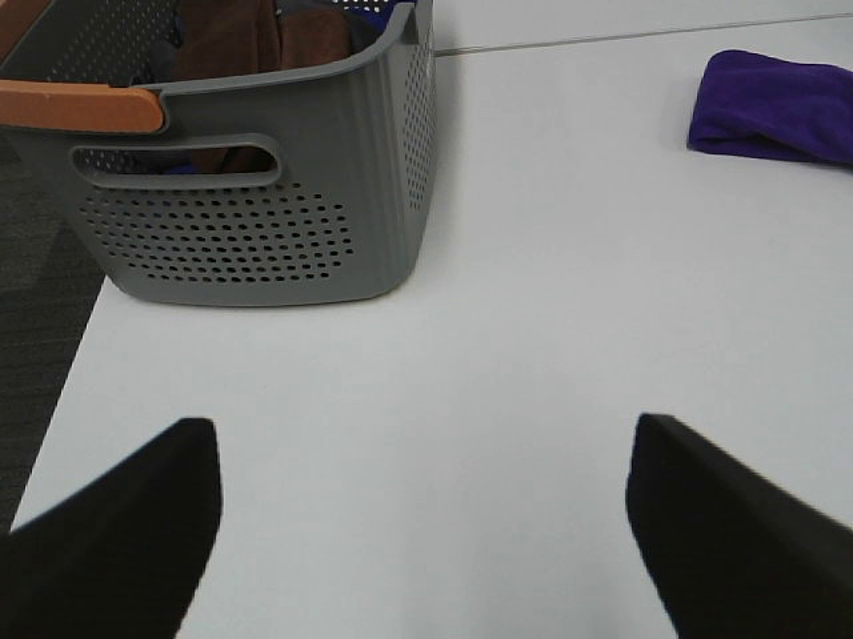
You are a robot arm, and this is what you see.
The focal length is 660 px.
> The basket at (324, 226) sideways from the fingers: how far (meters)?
left by 0.058 m
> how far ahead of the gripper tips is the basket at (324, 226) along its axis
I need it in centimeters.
29.6 cm
